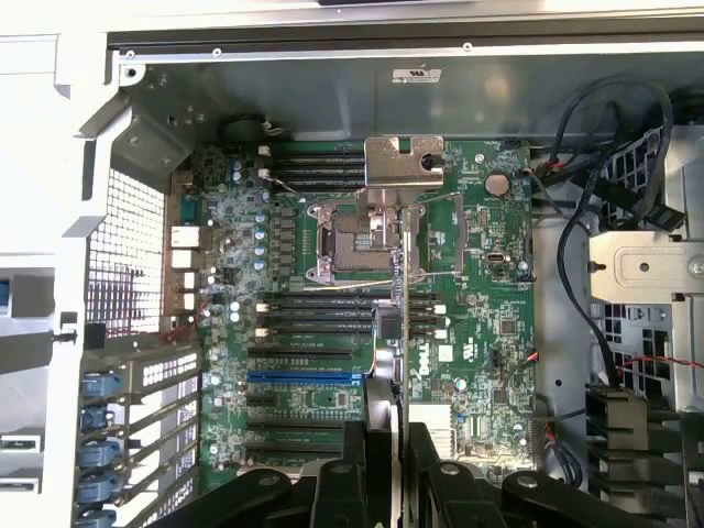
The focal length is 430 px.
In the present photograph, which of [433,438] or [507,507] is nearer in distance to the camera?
[507,507]

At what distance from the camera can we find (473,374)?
35.8cm

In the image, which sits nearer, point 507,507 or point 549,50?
point 507,507

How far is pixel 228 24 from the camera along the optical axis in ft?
0.767

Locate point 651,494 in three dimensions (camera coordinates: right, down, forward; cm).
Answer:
(19.1, 14.3, 27.1)

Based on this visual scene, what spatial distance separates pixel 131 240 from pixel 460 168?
267mm

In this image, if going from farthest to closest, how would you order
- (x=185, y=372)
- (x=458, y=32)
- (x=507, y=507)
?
1. (x=185, y=372)
2. (x=458, y=32)
3. (x=507, y=507)

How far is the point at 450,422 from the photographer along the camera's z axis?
35.5cm

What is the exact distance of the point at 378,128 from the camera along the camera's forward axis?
1.192 ft

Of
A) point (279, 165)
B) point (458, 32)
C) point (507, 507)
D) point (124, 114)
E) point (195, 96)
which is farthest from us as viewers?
point (279, 165)

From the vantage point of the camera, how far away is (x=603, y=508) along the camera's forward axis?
0.270 feet

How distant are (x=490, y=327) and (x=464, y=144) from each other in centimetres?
15.8

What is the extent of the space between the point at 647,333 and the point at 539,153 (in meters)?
0.171

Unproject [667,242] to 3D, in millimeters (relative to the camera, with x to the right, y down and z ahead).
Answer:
(205, -17, 277)

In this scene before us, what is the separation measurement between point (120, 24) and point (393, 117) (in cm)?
19.1

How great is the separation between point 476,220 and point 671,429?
19.8cm

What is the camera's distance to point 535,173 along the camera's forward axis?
0.359 meters

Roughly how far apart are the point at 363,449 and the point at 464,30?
217 millimetres

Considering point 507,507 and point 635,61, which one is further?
point 635,61

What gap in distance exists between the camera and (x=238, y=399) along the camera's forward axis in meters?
0.374

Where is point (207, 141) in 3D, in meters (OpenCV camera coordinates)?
(-0.129, -0.114, 0.386)

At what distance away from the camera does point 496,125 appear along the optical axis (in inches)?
13.71

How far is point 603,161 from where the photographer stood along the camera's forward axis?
0.324 metres
